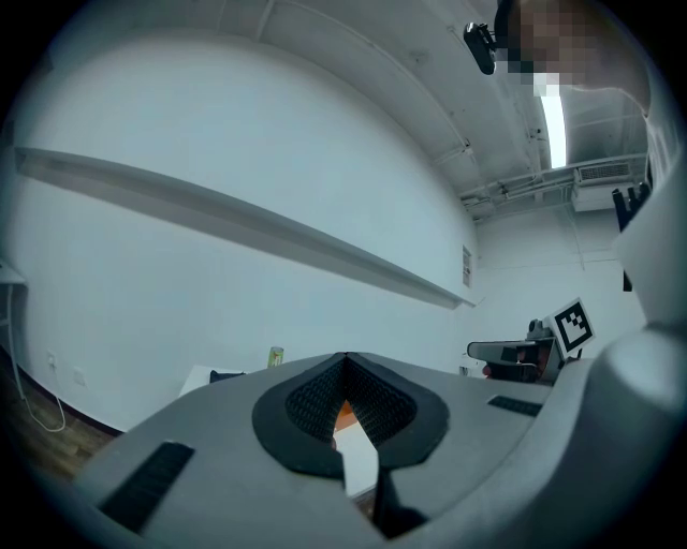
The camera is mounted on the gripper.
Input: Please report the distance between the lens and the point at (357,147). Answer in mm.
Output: approximately 977 mm
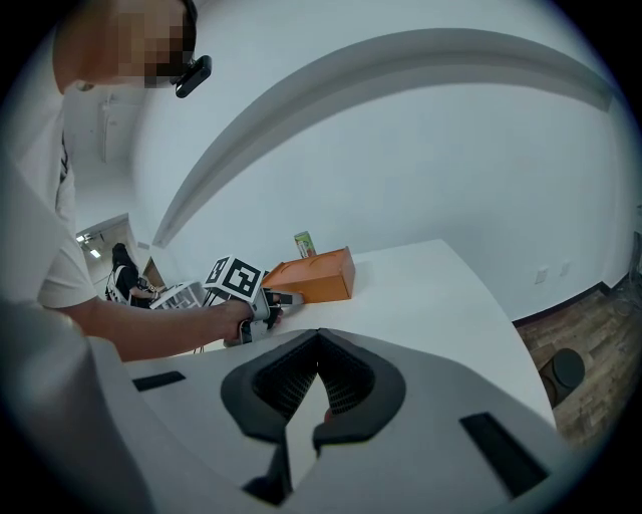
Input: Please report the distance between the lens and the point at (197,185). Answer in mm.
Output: approximately 888 mm
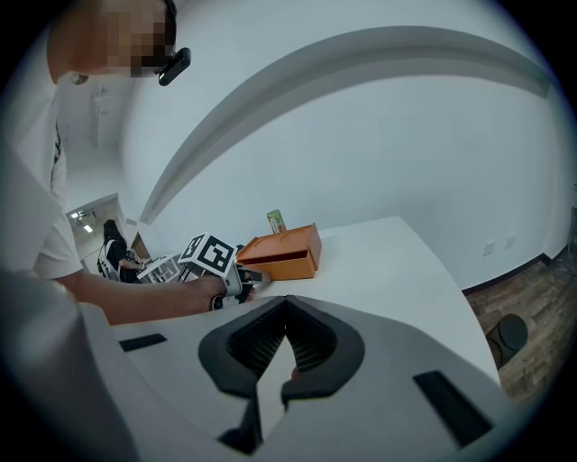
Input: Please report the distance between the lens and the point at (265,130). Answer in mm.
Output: approximately 596 mm
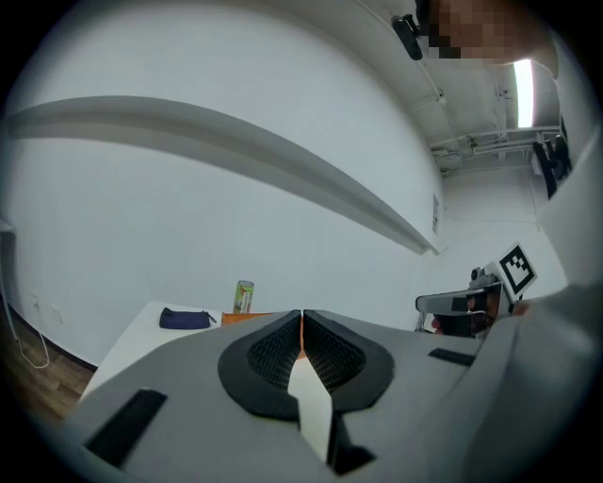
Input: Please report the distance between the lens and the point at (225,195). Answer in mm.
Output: approximately 557 mm
